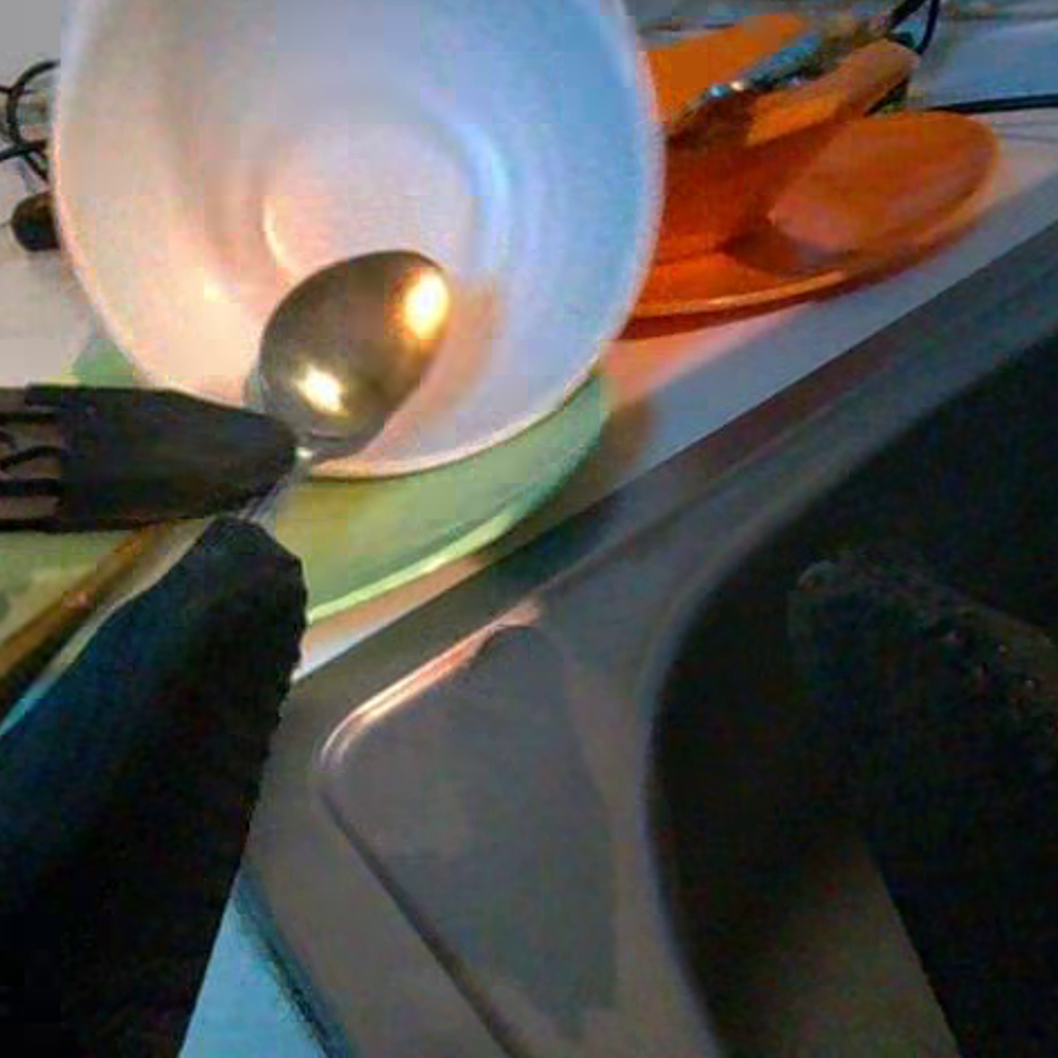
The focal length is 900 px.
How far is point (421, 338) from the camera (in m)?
0.240
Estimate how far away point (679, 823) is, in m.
0.161
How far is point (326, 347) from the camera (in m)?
0.229
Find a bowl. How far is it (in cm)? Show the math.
Pixel: (445, 160)
Edge pixels: (61, 227), (657, 227)
Span in pixels = 657 - 61 = 596 px
Actual span: about 16.5 cm
Depth = focal length * actual span / span in pixels = 900 * 16.5 / 596 = 24.9 cm
